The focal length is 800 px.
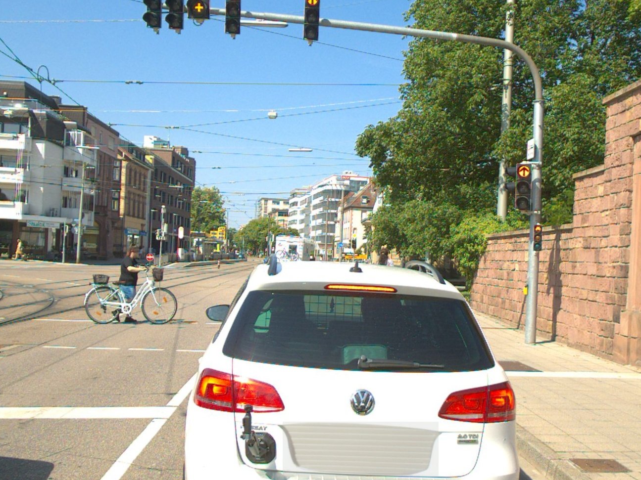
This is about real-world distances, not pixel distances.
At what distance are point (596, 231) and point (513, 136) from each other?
14.1 m

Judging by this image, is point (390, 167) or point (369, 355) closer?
point (369, 355)

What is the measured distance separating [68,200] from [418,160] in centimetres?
5915

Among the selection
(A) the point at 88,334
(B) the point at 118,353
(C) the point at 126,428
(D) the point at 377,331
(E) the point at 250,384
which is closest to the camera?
(D) the point at 377,331

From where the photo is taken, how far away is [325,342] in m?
3.56

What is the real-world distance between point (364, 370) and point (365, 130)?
82.1 ft

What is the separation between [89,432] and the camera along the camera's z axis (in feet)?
21.6

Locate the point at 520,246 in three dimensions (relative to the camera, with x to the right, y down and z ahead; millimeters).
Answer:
(4530, 145, 18051)

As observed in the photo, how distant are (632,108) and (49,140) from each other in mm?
66026

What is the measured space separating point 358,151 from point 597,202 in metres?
15.2

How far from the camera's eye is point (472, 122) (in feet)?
79.5

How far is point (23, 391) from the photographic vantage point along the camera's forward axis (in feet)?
27.8

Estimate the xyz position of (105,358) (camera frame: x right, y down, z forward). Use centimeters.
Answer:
(-295, 156, 1100)

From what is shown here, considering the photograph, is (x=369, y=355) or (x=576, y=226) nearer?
(x=369, y=355)

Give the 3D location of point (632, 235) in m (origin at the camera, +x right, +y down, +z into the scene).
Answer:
(4.62, -0.07, 11.79)

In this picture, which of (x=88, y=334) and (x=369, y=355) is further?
(x=88, y=334)

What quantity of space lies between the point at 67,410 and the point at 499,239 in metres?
14.4

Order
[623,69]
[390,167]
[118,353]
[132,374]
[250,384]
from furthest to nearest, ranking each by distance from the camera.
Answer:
[390,167], [623,69], [118,353], [132,374], [250,384]

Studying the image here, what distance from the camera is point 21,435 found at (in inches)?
253

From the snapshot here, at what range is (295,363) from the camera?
361 cm

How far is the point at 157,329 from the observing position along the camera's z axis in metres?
15.0

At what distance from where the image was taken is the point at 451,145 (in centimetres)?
2825

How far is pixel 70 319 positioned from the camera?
17.0m
